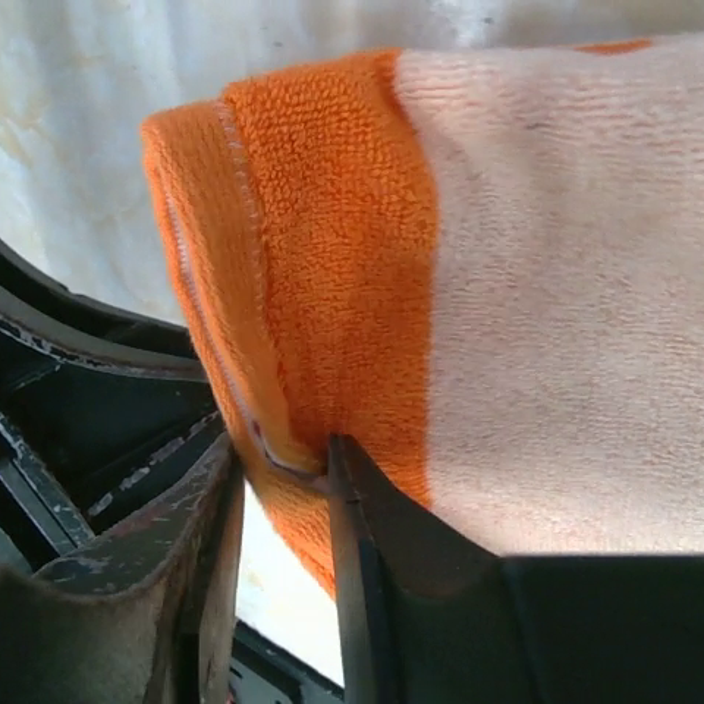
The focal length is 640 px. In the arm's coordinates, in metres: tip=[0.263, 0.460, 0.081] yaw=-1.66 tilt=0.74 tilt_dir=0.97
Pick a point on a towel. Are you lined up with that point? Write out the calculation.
Towel: pixel (550, 263)
Going straight down, the gripper lands at: (290, 443)
Offset right in the image ≈ 0.039 m
Offset up in the image ≈ 0.044 m
Image right, in the arm's axes = (cos(yaw), sin(yaw)) = (cos(-1.66), sin(-1.66)) = (-0.089, -0.996)
Image up, in the arm's axes = (-sin(yaw), cos(yaw)) = (0.996, -0.089)
Move = offset right × image right + offset up × image up = 0.039 × (-0.089, -0.996) + 0.044 × (0.996, -0.089) = (0.040, -0.043) m
New position = tip + move = (0.263, 0.460) + (0.040, -0.043) = (0.303, 0.417) m
Length of the move = √(0.040² + (-0.043)²) = 0.059 m
Lined up (within 0.02 m)? 0.059 ≥ 0.02, so no
